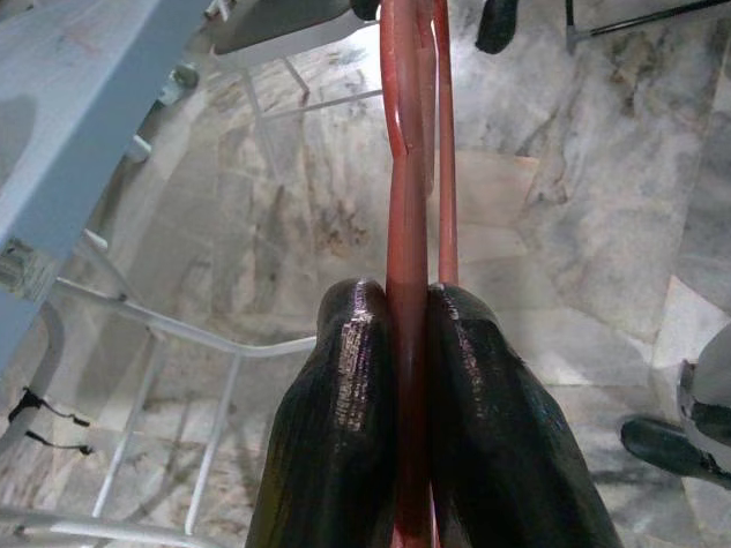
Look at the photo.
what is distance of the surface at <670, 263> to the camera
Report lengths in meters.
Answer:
The distance from the camera to the surface at <670, 263> is 0.882 m.
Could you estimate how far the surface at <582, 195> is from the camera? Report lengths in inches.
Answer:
From where the picture was taken, the surface at <582, 195> is about 39.7 in away.
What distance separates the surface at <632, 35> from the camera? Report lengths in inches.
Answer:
The z-distance from the camera to the surface at <632, 35> is 47.0 in.
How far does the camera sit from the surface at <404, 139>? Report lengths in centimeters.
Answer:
The surface at <404, 139> lies at roughly 10.1 cm from the camera.
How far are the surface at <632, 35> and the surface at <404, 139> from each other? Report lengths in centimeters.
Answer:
distance from the surface at <632, 35> to the surface at <404, 139> is roughly 141.9 cm
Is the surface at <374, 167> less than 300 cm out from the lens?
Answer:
Yes
